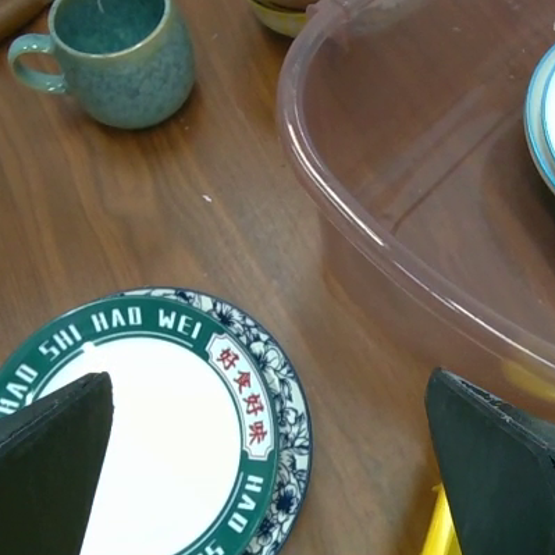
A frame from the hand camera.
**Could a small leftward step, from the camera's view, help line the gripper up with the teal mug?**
yes

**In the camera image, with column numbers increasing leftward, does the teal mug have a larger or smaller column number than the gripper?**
larger

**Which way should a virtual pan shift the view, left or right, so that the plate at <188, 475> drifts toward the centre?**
left

